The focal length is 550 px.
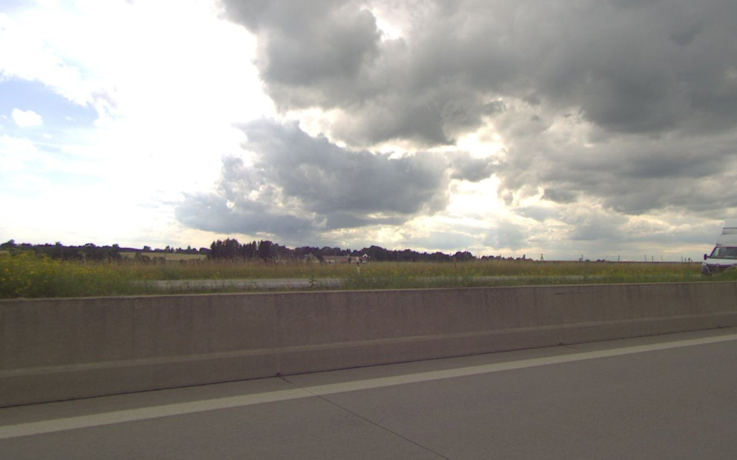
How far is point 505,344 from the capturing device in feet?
27.7

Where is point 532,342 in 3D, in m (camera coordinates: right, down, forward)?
(2.49, 1.67, 8.79)

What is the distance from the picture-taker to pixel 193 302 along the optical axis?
5.77 meters

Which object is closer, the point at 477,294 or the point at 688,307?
the point at 477,294

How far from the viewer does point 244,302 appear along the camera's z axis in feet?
20.0

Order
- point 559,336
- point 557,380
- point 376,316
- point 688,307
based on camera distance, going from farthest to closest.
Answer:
point 688,307
point 559,336
point 376,316
point 557,380

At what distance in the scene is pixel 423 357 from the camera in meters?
7.17

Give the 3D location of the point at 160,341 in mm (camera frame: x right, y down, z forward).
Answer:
(-2144, 1098, 5515)

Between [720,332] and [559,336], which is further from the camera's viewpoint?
[720,332]

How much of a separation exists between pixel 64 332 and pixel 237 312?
5.81 ft

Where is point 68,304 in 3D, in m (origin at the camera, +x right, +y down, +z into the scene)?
(-2.87, 0.68, 5.03)

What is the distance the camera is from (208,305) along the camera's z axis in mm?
5882

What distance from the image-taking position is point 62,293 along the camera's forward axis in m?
5.11

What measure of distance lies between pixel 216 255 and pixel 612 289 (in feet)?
76.4

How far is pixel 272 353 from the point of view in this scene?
6112 millimetres

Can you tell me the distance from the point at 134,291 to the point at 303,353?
2.05 metres

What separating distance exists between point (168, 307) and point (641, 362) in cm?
602

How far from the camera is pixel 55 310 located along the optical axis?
4.94 meters

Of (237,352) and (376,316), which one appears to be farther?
(376,316)

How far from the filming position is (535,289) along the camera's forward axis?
911 centimetres

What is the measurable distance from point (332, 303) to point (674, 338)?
6297 millimetres

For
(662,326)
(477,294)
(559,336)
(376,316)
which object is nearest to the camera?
(376,316)

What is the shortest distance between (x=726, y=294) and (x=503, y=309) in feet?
22.8
